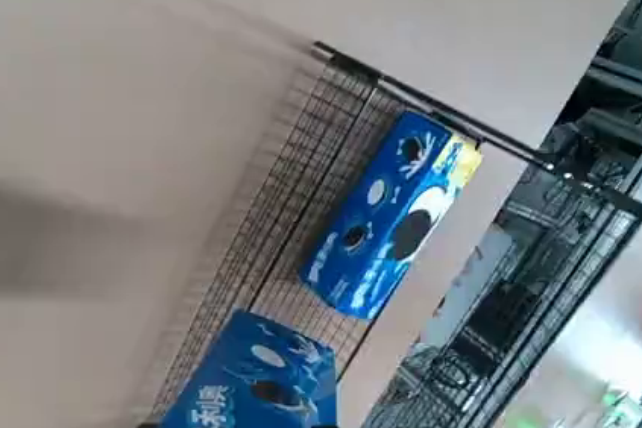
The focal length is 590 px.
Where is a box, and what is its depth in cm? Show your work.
Location: (421, 166)
Edge pixels: (329, 305), (446, 129)
Size in the image = √((446 − 329)² + (305 − 129)²) = 211 px
Physical size ≈ 17.2 cm
Depth = focal length × physical size / size in the image = 590 × 17.2 / 211 = 48.1 cm
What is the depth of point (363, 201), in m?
0.498
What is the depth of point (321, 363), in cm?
19.7
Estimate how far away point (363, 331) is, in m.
0.668
